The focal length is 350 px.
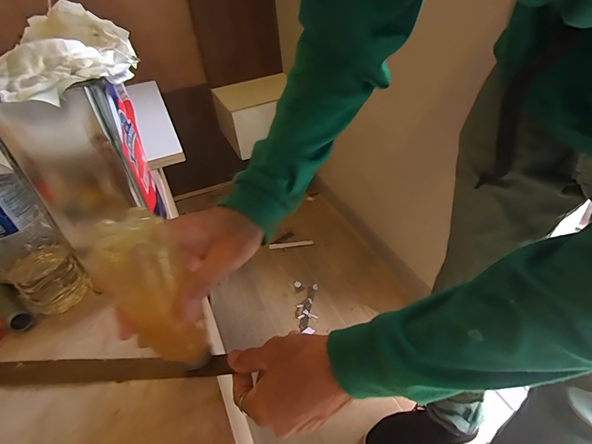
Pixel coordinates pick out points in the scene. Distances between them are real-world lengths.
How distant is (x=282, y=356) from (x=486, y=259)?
1.225 ft

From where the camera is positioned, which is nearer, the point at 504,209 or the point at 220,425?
the point at 220,425

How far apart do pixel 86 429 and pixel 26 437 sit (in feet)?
0.174

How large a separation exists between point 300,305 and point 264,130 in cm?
70.4

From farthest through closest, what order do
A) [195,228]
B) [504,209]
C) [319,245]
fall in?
1. [319,245]
2. [504,209]
3. [195,228]

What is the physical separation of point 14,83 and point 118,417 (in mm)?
314

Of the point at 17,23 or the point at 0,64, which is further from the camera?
the point at 17,23

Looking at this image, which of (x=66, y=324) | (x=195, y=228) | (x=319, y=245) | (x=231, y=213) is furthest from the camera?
(x=319, y=245)

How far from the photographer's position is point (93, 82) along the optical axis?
1.044 ft

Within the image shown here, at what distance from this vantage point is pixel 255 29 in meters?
1.640

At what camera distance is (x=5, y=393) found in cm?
34.0

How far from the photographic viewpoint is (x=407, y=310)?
244mm

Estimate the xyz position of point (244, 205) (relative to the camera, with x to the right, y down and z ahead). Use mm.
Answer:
(-49, -16, 332)

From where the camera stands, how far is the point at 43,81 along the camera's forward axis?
0.306m

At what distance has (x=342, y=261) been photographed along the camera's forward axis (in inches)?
51.74

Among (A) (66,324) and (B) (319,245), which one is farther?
(B) (319,245)

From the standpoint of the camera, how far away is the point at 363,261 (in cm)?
131.0

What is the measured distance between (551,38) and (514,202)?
0.211m

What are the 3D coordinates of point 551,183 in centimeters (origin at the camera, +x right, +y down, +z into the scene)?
(32.1, -4.8, 44.2)

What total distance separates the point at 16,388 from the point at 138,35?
133.1cm

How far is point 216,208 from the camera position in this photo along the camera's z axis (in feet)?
1.049

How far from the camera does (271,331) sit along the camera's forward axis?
1.137 m

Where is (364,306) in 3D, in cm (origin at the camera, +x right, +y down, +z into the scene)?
(22.4, 27.7, 114.3)
